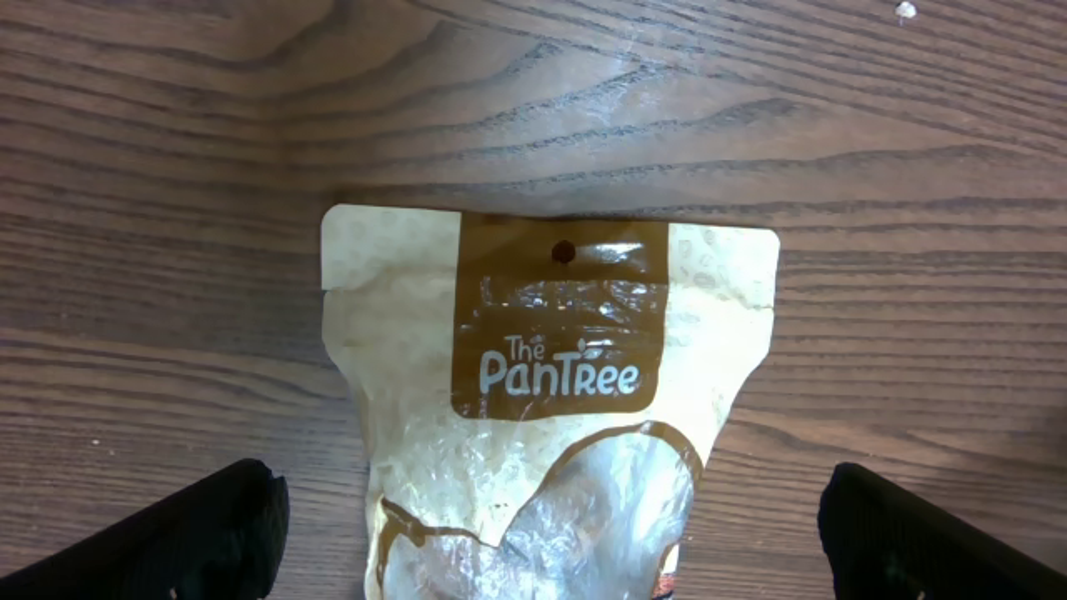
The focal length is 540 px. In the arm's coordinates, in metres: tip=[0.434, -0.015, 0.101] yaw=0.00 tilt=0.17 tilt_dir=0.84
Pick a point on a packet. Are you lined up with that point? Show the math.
Packet: pixel (546, 344)
Where the gripper would land: (502, 327)
Gap right in the picture ~ 0.014 m
Gap up in the picture ~ -0.006 m
Picture right, in the arm's axes = (cos(yaw), sin(yaw)) = (cos(0.00), sin(0.00)) = (1.000, 0.000)
Picture up, in the arm's axes = (-sin(yaw), cos(yaw)) = (0.000, 1.000)
Move = gap right * picture right + gap up * picture up = 0.014 * (1.000, 0.000) + (-0.006) * (0.000, 1.000) = (0.014, -0.006) m
Goal = tip + move = (0.434, -0.015) + (0.014, -0.006) = (0.448, -0.021) m
Distance to move = sqrt(0.014**2 + (-0.006)**2) = 0.015 m
Lined up (within 0.02 m)? 0.015 < 0.02, so yes
